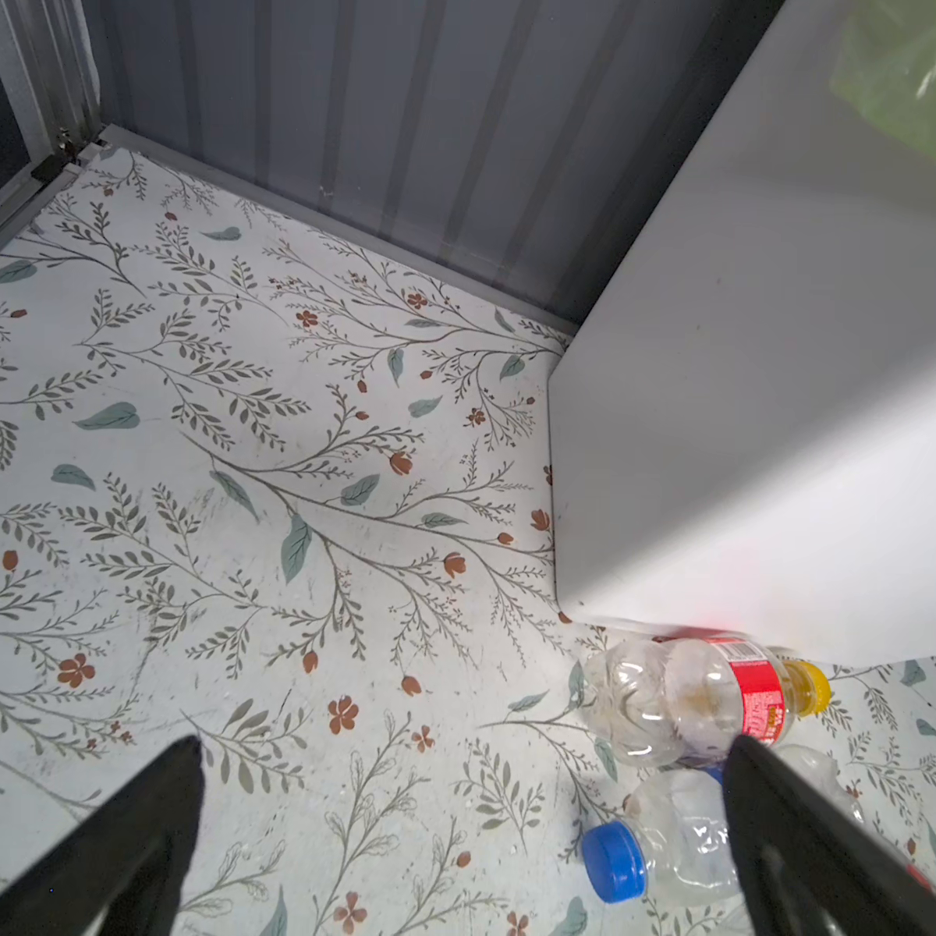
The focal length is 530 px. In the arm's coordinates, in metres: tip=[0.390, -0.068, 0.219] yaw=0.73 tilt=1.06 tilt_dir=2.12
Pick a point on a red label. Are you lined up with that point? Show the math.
Red label: at (764, 703)
Where the gripper would land if lowered straight down: (328, 810)
Gap right in the picture ≈ 0.226 m
Gap up in the picture ≈ 0.046 m
Picture right, in the arm's axes = (cos(yaw), sin(yaw)) = (cos(0.73), sin(0.73)) = (0.745, 0.667)
Picture up, in the arm's axes = (-sin(yaw), cos(yaw)) = (-0.667, 0.745)
Move = gap right * picture right + gap up * picture up = 0.226 * (0.745, 0.667) + 0.046 * (-0.667, 0.745) = (0.138, 0.185) m
New position = tip + move = (0.390, -0.068) + (0.138, 0.185) = (0.528, 0.117) m
Length of the move = sqrt(0.138^2 + 0.185^2) = 0.231 m
Lined up (within 0.02 m)? 0.231 >= 0.02, so no
